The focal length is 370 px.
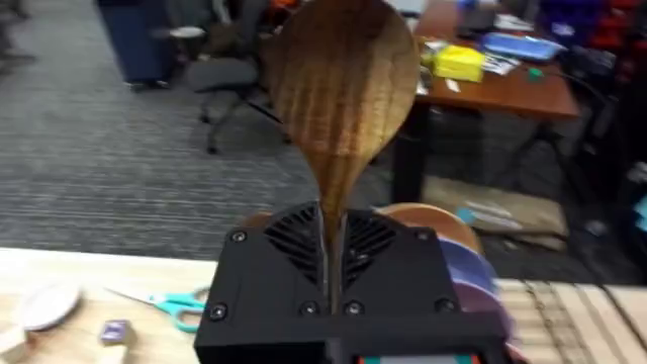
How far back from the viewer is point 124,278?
1.944 feet

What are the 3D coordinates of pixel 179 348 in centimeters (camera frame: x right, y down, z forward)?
(-20.1, 23.3, 50.0)

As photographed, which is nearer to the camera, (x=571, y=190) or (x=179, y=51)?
(x=571, y=190)

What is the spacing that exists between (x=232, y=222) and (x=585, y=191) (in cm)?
199.8

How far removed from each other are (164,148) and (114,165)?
0.327m

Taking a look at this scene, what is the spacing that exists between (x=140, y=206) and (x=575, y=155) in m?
2.659

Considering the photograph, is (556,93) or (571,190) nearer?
(556,93)

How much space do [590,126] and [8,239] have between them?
331.1cm

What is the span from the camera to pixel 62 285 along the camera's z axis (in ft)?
1.863

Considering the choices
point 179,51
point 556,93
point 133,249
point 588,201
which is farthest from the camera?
point 179,51

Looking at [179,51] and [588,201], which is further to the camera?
[179,51]

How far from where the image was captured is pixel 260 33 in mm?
2331

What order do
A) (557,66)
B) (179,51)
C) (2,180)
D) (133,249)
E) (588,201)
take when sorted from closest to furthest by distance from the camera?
(557,66) → (133,249) → (588,201) → (2,180) → (179,51)

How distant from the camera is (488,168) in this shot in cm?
235.0

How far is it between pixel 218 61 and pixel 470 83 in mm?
1800

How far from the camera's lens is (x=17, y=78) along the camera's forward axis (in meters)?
3.557

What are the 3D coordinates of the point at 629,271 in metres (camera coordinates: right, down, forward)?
(1.368, 0.431, 1.678)

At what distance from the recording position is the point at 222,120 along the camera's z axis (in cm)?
272.1

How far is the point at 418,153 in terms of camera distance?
1.614m

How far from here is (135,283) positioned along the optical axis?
58.5 centimetres

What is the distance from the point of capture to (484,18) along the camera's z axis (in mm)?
1943

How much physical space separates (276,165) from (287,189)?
10.42 inches

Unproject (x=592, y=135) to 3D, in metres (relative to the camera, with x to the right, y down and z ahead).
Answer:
(1.594, -0.246, 2.223)
